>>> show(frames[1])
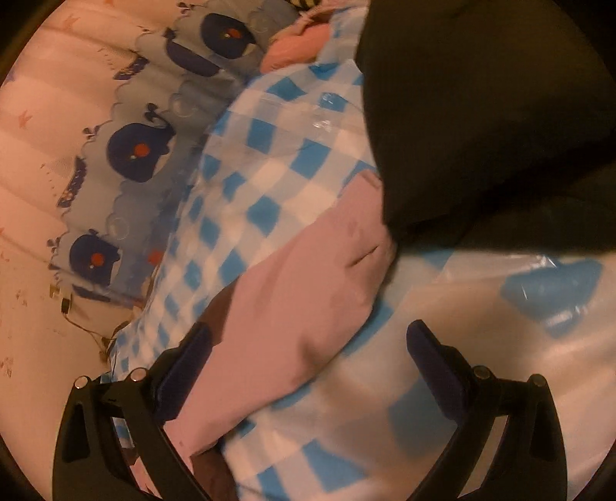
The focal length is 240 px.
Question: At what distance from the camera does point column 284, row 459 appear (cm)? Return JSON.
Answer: {"estimate_cm": 19.1}

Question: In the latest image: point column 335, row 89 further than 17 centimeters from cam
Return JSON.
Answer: {"estimate": true}

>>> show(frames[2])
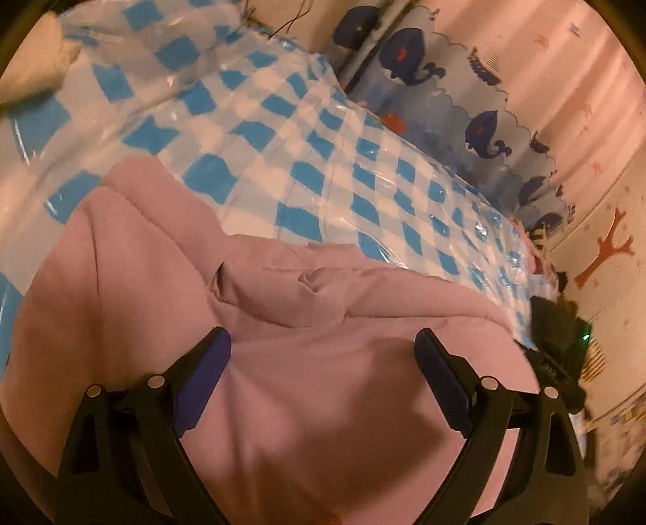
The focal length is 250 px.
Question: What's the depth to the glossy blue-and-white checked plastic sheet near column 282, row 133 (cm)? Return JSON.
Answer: {"estimate_cm": 34.6}

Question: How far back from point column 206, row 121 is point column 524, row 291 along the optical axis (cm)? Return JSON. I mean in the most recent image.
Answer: {"estimate_cm": 43.0}

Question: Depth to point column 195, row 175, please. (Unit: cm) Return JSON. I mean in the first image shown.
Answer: {"estimate_cm": 54.7}

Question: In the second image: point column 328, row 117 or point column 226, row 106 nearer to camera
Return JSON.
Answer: {"estimate": "point column 226, row 106"}

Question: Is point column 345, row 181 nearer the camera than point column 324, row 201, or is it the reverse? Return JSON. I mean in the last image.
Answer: {"estimate": "point column 324, row 201"}

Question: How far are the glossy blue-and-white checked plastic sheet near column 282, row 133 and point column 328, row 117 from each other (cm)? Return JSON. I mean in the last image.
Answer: {"estimate_cm": 18.9}

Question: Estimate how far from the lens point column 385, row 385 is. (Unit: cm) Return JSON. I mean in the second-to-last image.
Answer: {"estimate_cm": 14.5}

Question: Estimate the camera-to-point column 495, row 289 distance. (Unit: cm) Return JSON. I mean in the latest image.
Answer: {"estimate_cm": 52.2}

